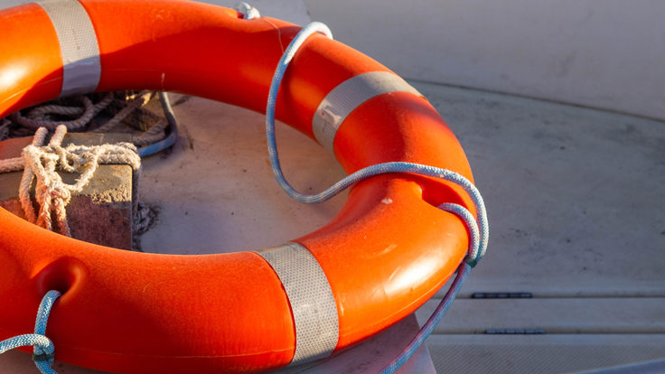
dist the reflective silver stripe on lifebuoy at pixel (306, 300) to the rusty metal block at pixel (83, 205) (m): 0.29
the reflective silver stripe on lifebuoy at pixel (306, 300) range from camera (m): 1.32
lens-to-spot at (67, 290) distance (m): 1.32
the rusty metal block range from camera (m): 1.45
